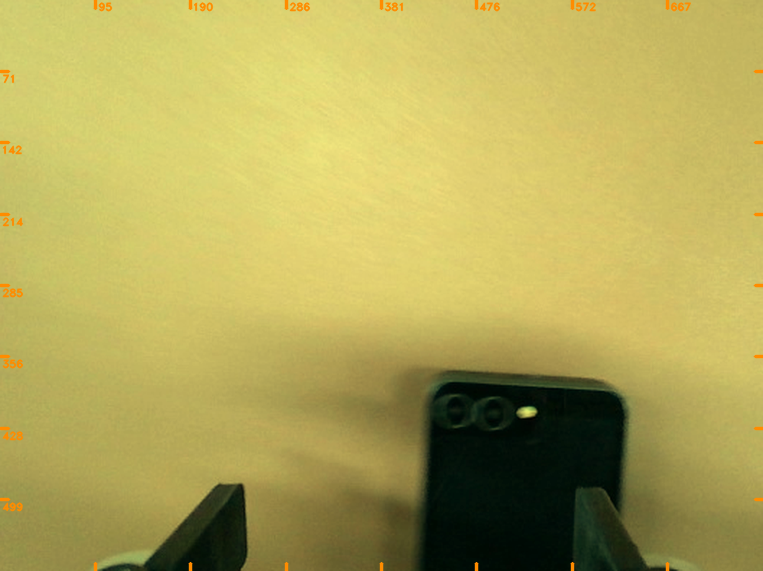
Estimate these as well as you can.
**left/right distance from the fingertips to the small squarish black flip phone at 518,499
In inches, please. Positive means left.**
-1.3

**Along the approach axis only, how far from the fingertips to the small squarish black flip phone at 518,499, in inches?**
0.5

